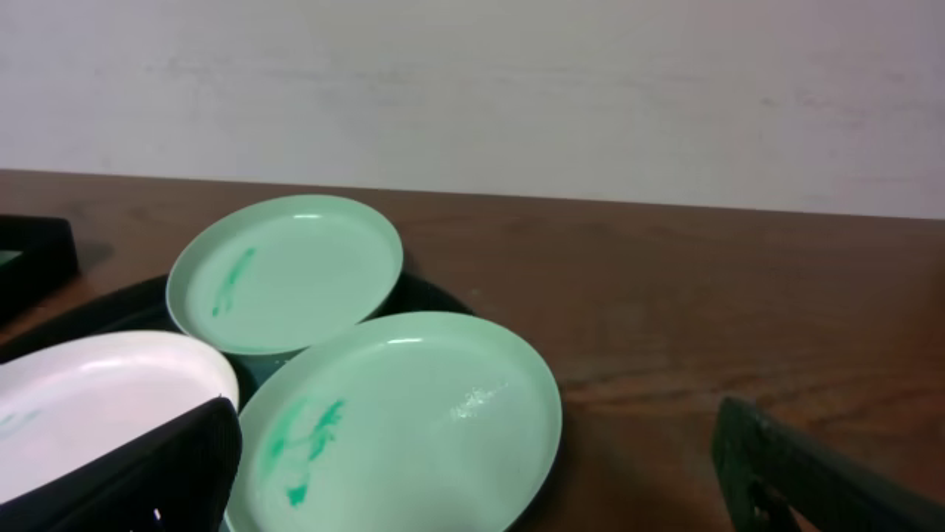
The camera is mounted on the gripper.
**Question:** how much further forward from the jaw tips to the plate at column 287, row 272
Tell me briefly.
**Answer:** Around 29 centimetres forward.

**Question:** Relative to the hand, does the plate at column 287, row 272 fall on the left or right? Tell me briefly.
**Answer:** The plate at column 287, row 272? left.

